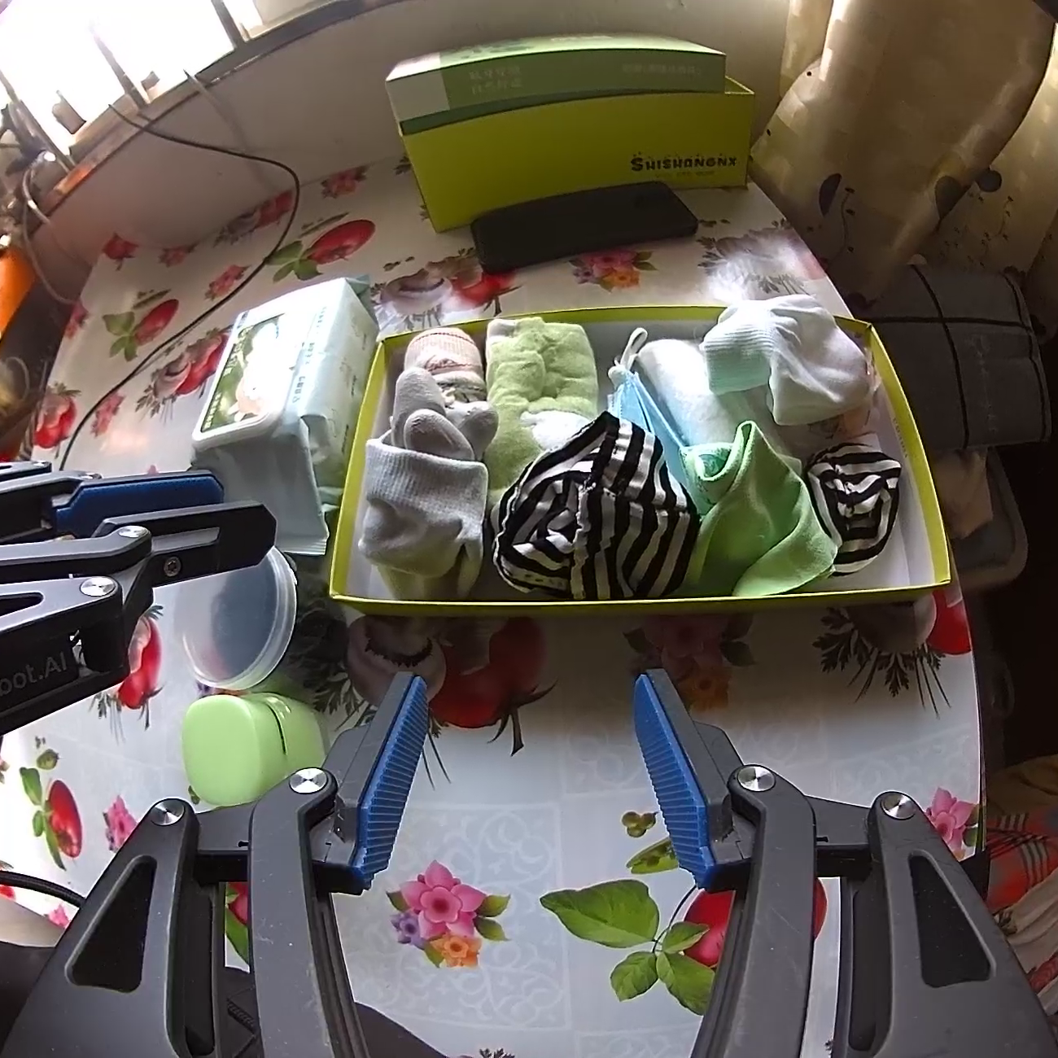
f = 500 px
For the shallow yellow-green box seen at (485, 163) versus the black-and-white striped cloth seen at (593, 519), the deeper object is the shallow yellow-green box.
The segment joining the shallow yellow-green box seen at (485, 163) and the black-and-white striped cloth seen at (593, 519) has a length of 0.303m.
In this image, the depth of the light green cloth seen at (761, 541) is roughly 0.191m.
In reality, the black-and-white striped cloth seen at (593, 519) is 0.076m wide.
